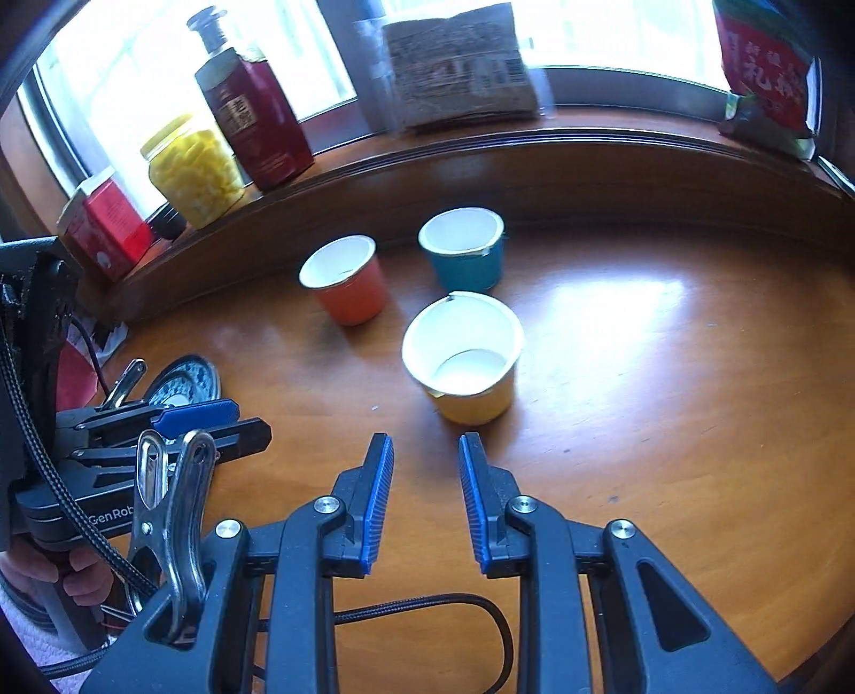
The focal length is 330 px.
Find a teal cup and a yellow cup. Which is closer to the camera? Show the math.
Teal cup: at (461, 242), depth ≈ 27.2 cm
Yellow cup: at (461, 348), depth ≈ 19.3 cm
Comparison: 19.3 < 27.2
Closer: yellow cup
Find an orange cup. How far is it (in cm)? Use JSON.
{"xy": [331, 268], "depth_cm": 27.2}
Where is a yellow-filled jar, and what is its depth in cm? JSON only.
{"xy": [191, 165], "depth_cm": 25.0}
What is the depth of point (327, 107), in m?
0.32
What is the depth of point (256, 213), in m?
0.30
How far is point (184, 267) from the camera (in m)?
0.37
